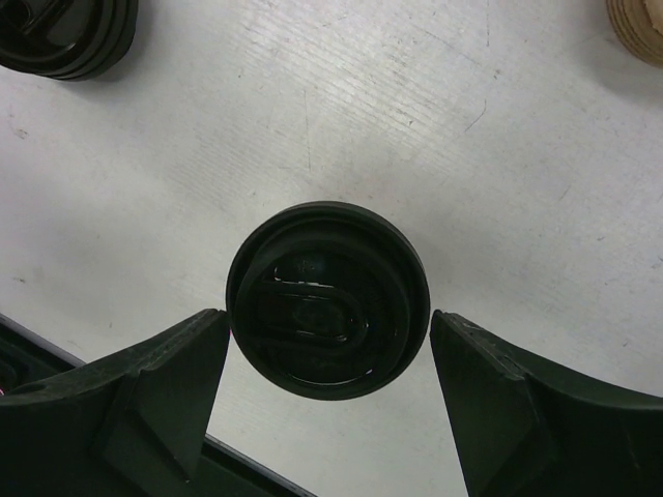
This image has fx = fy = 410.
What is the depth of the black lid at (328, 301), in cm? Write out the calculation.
True size ≈ 8.1 cm
Edge pixels: (307, 204), (349, 397)
Apparent size = √((349 − 307)² + (397 − 204)²) = 198 px
Distance from the camera = focal length × true size ÷ apparent size = 410 × 8.1 ÷ 198 = 16.8 cm
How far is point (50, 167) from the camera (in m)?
0.273
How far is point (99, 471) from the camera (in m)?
0.068
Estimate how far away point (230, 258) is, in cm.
27.3
